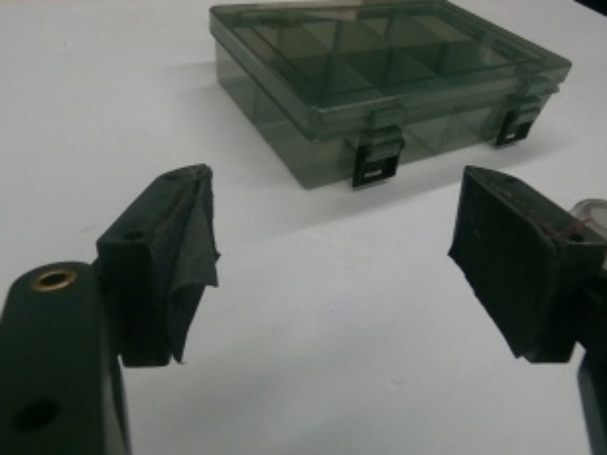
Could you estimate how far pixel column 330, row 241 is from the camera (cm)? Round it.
20 cm or so.
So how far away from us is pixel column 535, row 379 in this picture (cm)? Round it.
That's 16 cm.
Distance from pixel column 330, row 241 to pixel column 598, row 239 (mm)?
The distance is about 133 mm.
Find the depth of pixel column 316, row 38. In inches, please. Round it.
Looks like 10 in.
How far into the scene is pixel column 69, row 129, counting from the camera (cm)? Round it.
Its depth is about 23 cm.
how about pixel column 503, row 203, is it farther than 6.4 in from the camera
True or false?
False
